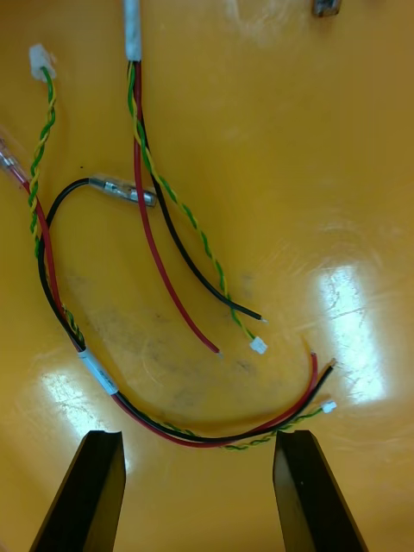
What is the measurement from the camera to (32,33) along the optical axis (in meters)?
0.10

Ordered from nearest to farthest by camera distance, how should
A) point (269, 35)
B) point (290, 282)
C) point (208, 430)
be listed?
1. point (269, 35)
2. point (290, 282)
3. point (208, 430)

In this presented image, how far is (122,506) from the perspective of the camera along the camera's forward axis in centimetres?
16.7

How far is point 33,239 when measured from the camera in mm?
121

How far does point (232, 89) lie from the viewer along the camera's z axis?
0.10 metres

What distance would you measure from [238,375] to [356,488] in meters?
0.09

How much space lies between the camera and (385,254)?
119 mm

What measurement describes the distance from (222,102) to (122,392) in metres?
0.12

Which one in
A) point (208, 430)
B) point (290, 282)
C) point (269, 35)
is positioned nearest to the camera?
point (269, 35)

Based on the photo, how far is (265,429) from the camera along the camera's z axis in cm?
14.5

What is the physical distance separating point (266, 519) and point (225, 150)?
17.4cm

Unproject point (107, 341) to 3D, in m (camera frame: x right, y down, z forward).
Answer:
(-0.036, 0.026, 0.134)

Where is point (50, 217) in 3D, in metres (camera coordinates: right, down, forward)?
(-0.052, -0.020, 0.118)

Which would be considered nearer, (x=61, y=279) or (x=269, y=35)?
(x=269, y=35)

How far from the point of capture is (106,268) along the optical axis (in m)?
0.12

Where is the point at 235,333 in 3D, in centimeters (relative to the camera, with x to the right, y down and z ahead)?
(1.4, 2.2, 13.1)

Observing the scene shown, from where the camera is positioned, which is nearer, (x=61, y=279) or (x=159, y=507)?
(x=61, y=279)

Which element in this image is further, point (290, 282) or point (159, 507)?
point (159, 507)

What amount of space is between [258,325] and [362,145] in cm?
7.1

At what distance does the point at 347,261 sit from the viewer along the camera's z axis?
0.394ft

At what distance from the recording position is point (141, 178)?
11.2 cm

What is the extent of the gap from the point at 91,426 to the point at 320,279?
0.12 metres

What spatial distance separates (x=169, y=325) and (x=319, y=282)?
58 millimetres
